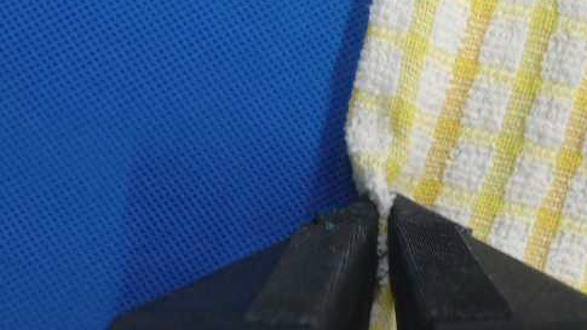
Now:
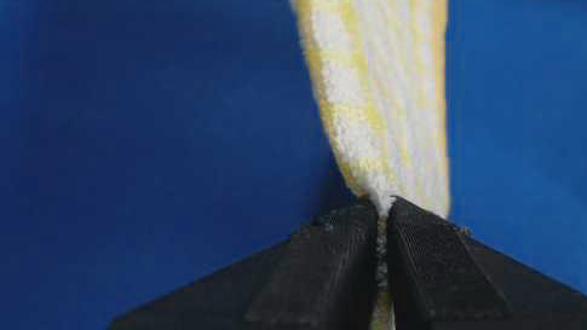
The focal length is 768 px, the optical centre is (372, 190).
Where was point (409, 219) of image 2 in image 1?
on the gripper
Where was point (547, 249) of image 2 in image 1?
out of view
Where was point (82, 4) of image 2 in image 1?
out of view
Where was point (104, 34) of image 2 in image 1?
out of view
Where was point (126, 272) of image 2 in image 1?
[54, 169]
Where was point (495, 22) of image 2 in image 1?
out of view
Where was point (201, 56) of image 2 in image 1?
out of view
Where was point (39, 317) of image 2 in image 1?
out of view
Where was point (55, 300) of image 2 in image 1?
out of view
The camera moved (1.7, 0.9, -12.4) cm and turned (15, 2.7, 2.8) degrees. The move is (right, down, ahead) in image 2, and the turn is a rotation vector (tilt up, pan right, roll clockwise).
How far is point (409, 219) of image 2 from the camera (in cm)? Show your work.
Match in image 1: it moves with the camera, so can't triangulate
Estimated depth ≈ 13.2 cm
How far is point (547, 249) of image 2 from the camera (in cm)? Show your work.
Match in image 1: out of view, so can't triangulate
Estimated depth ≈ 28.7 cm
